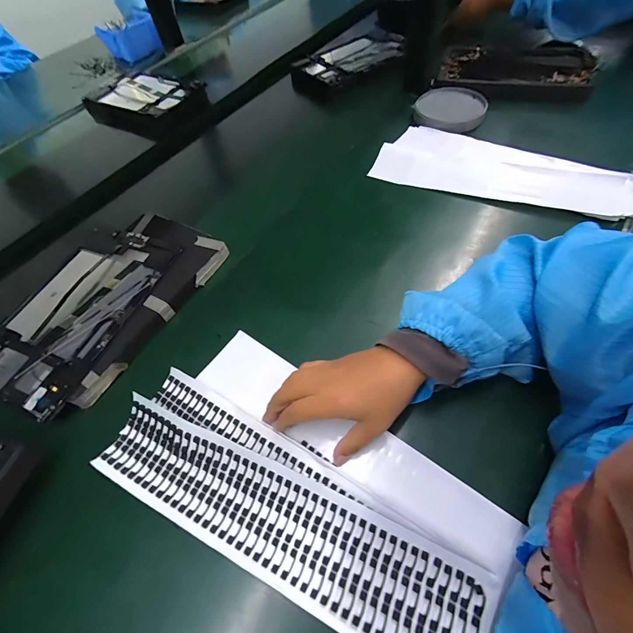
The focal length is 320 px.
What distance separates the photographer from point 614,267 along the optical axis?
22.6 centimetres

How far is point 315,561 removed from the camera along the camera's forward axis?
0.24m

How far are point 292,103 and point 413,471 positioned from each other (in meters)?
0.78

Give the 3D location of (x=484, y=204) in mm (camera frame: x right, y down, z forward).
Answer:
(224, -149, 428)

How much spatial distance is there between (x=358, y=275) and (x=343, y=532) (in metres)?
0.25

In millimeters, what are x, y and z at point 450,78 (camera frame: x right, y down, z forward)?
(245, -434, 584)

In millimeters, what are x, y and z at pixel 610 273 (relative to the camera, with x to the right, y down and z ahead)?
(207, -31, 226)

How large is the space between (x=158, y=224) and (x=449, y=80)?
0.56 m

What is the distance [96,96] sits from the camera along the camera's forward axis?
0.67 m

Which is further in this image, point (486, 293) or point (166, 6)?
point (166, 6)

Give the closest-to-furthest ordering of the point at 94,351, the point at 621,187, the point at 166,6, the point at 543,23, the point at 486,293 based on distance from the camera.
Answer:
the point at 486,293 < the point at 94,351 < the point at 621,187 < the point at 543,23 < the point at 166,6

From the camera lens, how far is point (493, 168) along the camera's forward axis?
1.489ft

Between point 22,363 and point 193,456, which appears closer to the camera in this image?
point 193,456

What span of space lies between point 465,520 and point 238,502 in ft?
0.59

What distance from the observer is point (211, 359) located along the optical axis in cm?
34.8

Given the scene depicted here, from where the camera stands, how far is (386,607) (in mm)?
222

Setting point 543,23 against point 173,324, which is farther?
point 543,23

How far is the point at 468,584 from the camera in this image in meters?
0.22

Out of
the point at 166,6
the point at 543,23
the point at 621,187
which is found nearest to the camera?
the point at 621,187

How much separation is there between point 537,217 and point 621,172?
0.399 feet

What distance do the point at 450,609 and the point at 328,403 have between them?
0.519ft

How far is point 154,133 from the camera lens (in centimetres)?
64.7

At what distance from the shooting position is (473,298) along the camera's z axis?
10.32 inches
